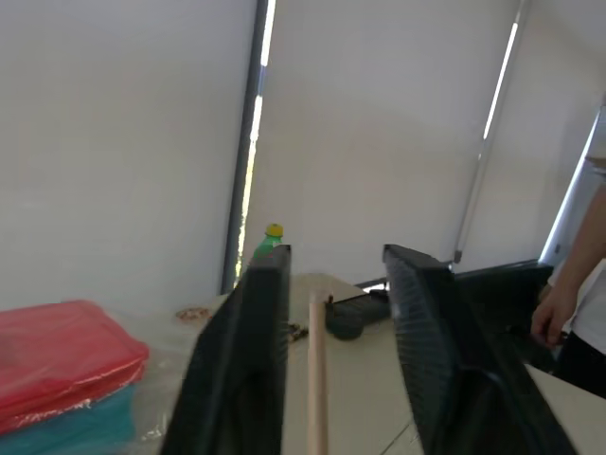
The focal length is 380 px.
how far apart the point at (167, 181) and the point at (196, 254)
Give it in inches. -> about 8.2 in
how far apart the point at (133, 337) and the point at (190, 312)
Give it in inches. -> about 8.1 in
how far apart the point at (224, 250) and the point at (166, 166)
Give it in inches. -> about 11.4 in
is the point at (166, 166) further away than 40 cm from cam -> yes
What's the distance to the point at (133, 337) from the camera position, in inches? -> about 15.5 in
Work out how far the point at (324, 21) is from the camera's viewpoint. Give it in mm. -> about 985 mm
